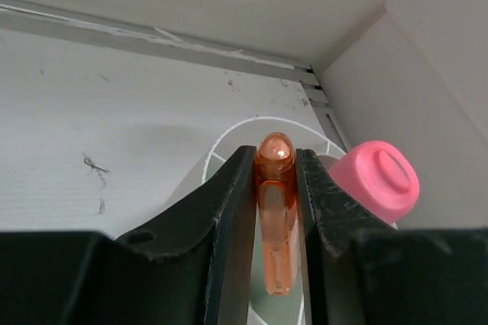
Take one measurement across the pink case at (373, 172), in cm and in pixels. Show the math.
Physical size: about 4.0 cm
Edge pixels: (351, 150), (410, 209)
Apparent size = sqrt((410 - 351)^2 + (209 - 150)^2) = 83 px
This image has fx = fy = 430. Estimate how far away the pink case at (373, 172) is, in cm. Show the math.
Distance = focal length * physical size / apparent size = 430 * 4.0 / 83 = 20.7 cm
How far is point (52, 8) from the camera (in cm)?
35.7
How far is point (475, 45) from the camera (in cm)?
43.9
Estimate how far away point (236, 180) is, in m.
0.11
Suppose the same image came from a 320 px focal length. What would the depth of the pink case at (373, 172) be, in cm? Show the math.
Distance = focal length * physical size / apparent size = 320 * 4.0 / 83 = 15.4 cm
